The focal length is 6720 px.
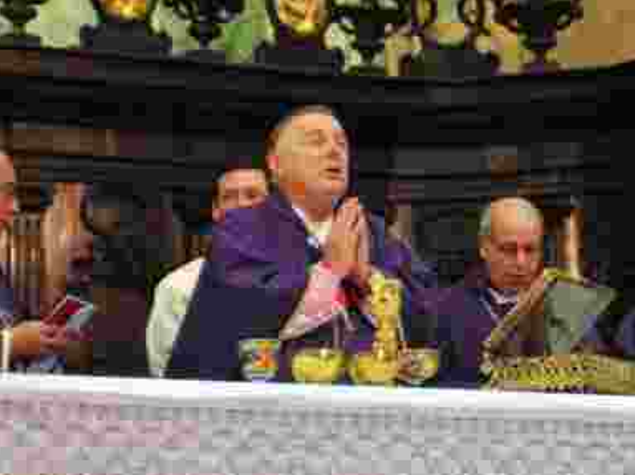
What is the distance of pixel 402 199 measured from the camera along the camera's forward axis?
25.9 m

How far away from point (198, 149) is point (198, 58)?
1.13 ft

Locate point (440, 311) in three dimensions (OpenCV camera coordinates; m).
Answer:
(0.33, 0.20, 18.34)

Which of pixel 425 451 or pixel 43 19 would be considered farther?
pixel 43 19

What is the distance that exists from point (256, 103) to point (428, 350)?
9.13m

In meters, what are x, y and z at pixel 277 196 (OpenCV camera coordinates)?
(-0.10, -0.10, 16.58)

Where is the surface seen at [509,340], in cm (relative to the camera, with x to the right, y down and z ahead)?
(46, 24, 1594)

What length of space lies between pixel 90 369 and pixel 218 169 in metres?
1.29

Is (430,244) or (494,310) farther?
(430,244)

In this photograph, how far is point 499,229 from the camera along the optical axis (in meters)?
18.1

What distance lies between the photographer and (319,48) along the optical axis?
1009 inches

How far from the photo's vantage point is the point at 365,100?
83.5 ft

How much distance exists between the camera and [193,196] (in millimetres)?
24711

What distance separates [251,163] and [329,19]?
834mm

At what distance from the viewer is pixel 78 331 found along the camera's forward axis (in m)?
16.0

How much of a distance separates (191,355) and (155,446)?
2846mm

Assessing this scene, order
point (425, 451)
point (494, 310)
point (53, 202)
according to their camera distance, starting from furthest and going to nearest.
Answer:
point (53, 202) > point (494, 310) > point (425, 451)

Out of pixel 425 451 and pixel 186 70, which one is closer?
pixel 425 451

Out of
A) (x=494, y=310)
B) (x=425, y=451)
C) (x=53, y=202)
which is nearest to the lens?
(x=425, y=451)

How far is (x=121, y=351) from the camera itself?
24391mm

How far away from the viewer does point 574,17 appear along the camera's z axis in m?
25.8

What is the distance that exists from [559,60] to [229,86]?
4978 mm

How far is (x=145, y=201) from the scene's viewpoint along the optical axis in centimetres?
2456
